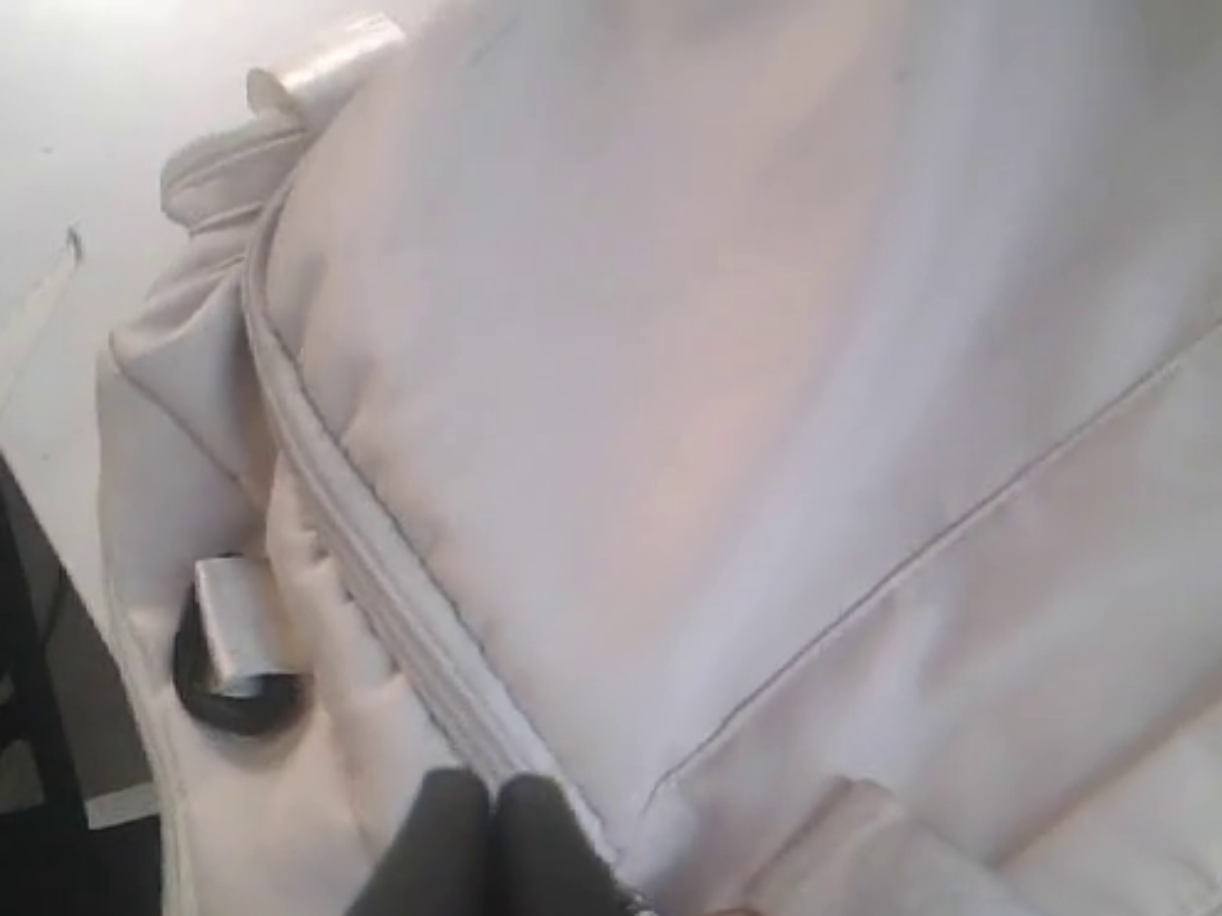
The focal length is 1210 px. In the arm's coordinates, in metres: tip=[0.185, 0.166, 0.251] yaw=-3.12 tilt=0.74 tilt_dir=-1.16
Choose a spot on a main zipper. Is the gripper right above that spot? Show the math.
Main zipper: at (386, 578)
Spot straight below the gripper: (729, 910)
Error right in the image ≈ -0.060 m
Error up in the image ≈ 0.065 m
Image right, in the arm's axes = (cos(yaw), sin(yaw)) = (cos(-3.12), sin(-3.12)) = (-1.000, -0.022)
Image up, in the arm's axes = (-sin(yaw), cos(yaw)) = (0.022, -1.000)
Move = error right * image right + error up * image up = -0.060 * (-1.000, -0.022) + 0.065 * (0.022, -1.000) = (0.061, -0.064) m
Goal = tip + move = (0.185, 0.166) + (0.061, -0.064) = (0.246, 0.102) m
Distance to move = sqrt(0.061^2 + (-0.064)^2) = 0.088 m
Lined up (within 0.02 m)? 0.088 >= 0.02, so no
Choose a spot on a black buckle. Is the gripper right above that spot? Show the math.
Black buckle: at (230, 670)
Spot straight below the gripper: (729, 910)
Error right in the image ≈ -0.103 m
Error up in the image ≈ 0.050 m
Image right, in the arm's axes = (cos(yaw), sin(yaw)) = (cos(-3.12), sin(-3.12)) = (-1.000, -0.022)
Image up, in the arm's axes = (-sin(yaw), cos(yaw)) = (0.022, -1.000)
Move = error right * image right + error up * image up = -0.103 * (-1.000, -0.022) + 0.050 * (0.022, -1.000) = (0.104, -0.048) m
Goal = tip + move = (0.185, 0.166) + (0.104, -0.048) = (0.289, 0.118) m
Distance to move = sqrt(0.104^2 + (-0.048)^2) = 0.115 m
Lined up (within 0.02 m)? 0.115 >= 0.02, so no
